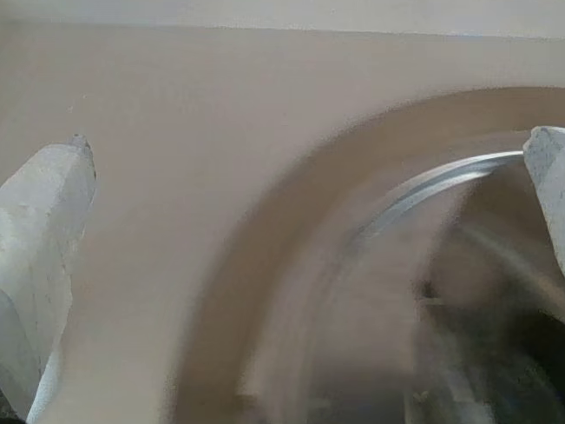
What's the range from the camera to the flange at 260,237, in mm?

231 millimeters

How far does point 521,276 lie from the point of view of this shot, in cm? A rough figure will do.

22 centimeters

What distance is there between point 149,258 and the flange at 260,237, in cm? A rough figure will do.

5 centimeters

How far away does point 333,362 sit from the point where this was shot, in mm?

210 millimeters

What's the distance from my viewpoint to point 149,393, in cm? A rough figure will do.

20 centimeters

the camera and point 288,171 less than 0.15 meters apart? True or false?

false

